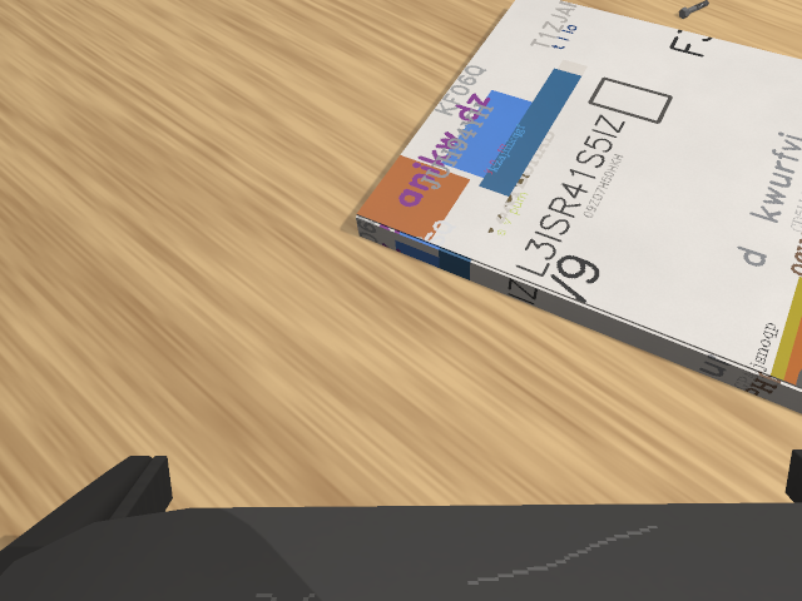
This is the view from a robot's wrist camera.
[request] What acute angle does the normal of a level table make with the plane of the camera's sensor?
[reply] 57°.
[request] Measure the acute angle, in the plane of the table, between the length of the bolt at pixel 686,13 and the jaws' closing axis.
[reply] 29°.
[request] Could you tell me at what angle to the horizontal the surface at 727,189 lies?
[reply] 0°.
